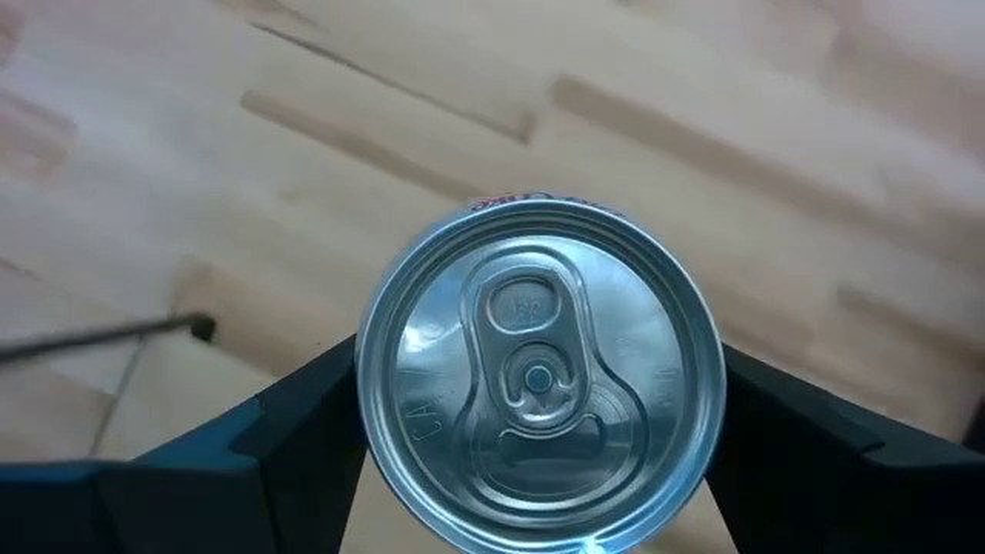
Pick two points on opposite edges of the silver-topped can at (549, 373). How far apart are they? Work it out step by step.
True size: about 6.0 cm
Edge pixels: (357, 373), (724, 373)
Size in pixels = 724 - 357 = 367 px
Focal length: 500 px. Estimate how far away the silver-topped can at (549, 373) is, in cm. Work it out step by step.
Distance from the camera = focal length * true size / size in pixels = 500 * 6.0 / 367 = 8.2 cm
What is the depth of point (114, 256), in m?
0.29
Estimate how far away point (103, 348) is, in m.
0.29
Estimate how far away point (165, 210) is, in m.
0.29
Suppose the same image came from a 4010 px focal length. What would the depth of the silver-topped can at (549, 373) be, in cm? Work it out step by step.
Distance from the camera = focal length * true size / size in pixels = 4010 * 6.0 / 367 = 65.6 cm
